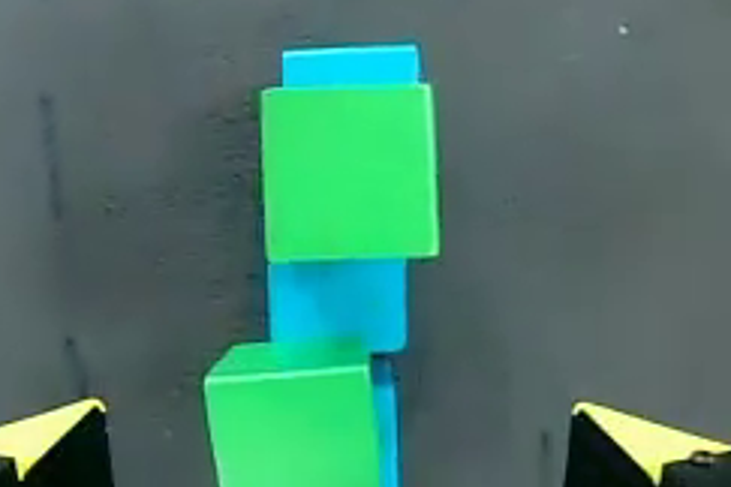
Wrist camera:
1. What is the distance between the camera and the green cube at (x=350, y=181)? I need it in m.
Roughly 0.109 meters
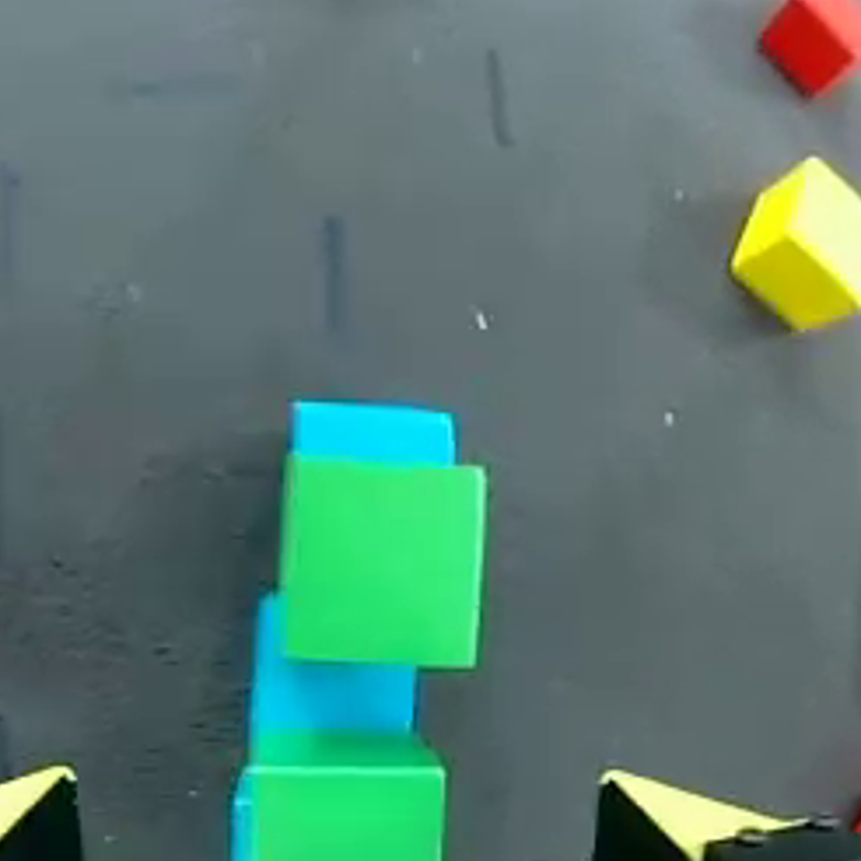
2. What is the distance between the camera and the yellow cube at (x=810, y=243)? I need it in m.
Roughly 0.150 meters
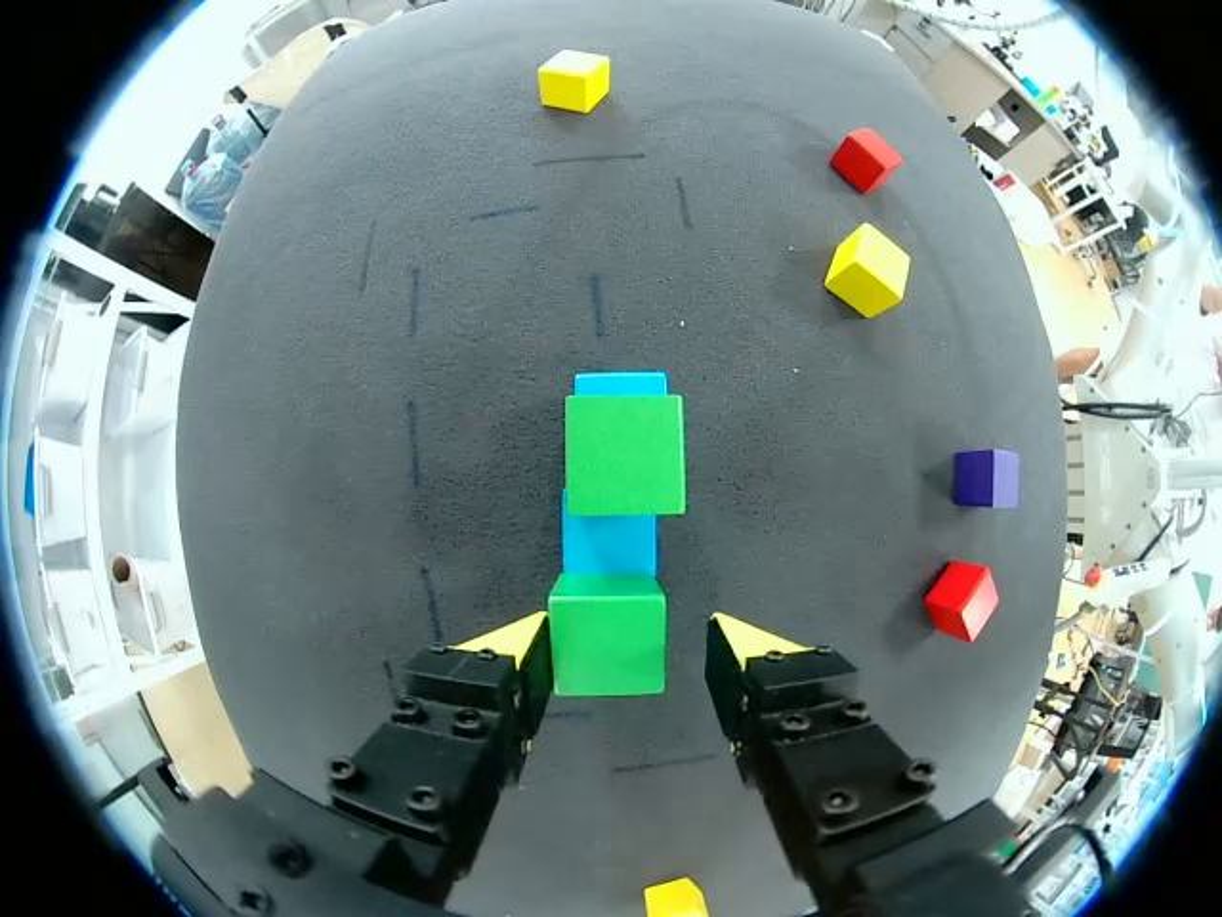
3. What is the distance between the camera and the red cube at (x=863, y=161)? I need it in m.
Roughly 0.152 meters
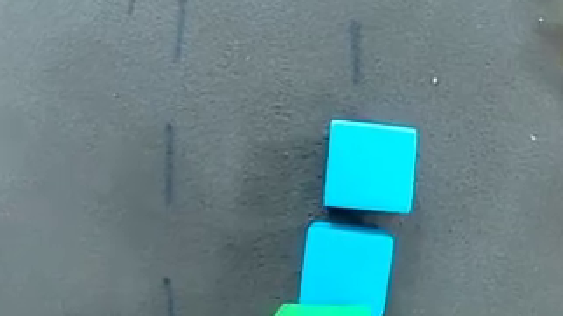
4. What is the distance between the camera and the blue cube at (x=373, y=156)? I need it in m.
Roughly 0.124 meters
